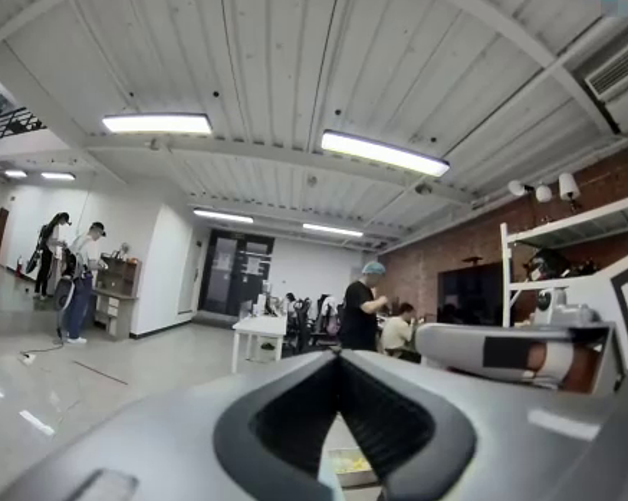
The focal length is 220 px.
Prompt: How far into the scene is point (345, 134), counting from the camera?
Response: 1.63 meters

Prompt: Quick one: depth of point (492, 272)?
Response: 1.90 meters

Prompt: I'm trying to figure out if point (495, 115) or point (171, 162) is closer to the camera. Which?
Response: point (495, 115)

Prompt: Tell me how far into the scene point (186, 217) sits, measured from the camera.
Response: 4.31 meters

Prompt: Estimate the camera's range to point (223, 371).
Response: 2.66 meters

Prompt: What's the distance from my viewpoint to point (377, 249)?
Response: 5.14 meters

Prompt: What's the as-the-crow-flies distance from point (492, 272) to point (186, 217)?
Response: 5.33 meters

